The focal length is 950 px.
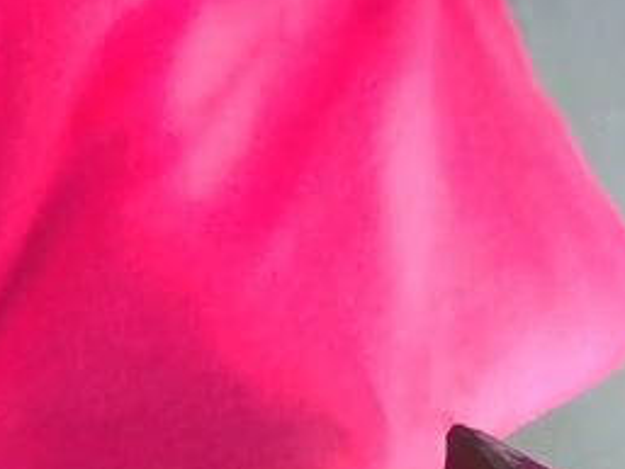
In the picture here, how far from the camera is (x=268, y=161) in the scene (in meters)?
0.179

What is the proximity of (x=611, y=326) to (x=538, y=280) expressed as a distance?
0.026 meters

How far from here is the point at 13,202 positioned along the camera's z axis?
14.9cm

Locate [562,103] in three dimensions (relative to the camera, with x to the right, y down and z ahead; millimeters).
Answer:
(73, -38, 302)

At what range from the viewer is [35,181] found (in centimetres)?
15.1

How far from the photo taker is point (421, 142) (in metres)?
0.205

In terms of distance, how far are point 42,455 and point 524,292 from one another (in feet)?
0.376

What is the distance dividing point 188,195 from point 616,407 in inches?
8.07

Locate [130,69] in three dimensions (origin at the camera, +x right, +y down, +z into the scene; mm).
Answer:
(-31, -28, 161)

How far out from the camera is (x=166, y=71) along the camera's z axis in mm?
165

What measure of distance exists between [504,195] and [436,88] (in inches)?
1.13

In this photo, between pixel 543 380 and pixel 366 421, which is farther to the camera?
pixel 543 380

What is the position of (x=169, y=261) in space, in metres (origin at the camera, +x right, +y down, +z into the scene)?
(-0.024, 0.005, 0.160)

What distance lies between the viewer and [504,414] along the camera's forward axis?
0.213 metres

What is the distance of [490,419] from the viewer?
0.688 feet

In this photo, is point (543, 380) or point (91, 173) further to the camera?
point (543, 380)

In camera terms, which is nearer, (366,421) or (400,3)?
(366,421)

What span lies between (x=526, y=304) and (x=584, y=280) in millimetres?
19

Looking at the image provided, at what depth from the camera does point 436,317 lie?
0.200 m

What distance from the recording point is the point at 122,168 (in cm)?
15.9
